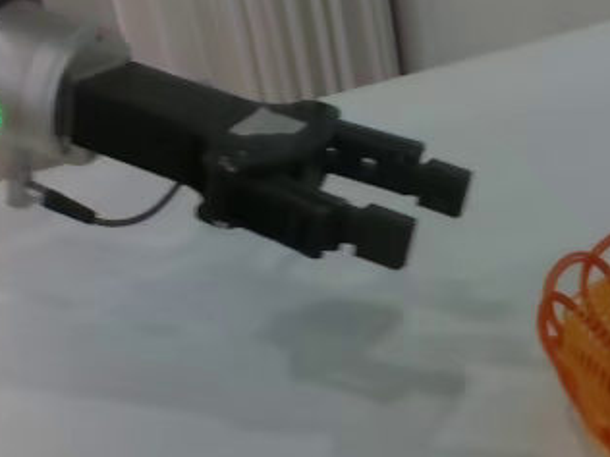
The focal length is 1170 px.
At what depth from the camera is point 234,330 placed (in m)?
0.531

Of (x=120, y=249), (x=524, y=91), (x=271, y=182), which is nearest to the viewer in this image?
(x=271, y=182)

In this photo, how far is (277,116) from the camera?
16.93 inches

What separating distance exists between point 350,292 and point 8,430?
165mm

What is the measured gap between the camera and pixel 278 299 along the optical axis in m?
0.552

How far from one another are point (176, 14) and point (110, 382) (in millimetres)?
1348

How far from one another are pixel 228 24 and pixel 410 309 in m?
1.339

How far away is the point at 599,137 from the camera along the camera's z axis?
26.16 inches

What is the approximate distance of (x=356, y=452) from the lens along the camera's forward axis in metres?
0.429

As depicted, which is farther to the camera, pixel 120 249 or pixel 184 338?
pixel 120 249

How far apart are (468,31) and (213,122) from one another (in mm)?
1219

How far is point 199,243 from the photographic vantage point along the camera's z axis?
62.6 centimetres

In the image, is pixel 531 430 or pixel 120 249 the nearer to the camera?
pixel 531 430

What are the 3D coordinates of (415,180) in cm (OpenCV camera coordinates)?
(4.2, -1.8, 44.1)

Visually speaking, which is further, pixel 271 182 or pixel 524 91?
pixel 524 91

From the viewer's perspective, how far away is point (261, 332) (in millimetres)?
525

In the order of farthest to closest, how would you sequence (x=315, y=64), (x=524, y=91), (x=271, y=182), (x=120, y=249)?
1. (x=315, y=64)
2. (x=524, y=91)
3. (x=120, y=249)
4. (x=271, y=182)

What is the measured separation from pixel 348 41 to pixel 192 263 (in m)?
1.279

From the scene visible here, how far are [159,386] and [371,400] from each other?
9.7 centimetres

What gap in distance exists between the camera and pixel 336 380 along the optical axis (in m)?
0.476

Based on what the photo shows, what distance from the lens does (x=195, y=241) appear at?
62.9 cm

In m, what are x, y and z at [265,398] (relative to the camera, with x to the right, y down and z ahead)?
(-0.016, 0.069, 0.473)

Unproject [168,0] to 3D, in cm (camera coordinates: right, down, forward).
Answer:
(-20.1, -33.6, 178.5)
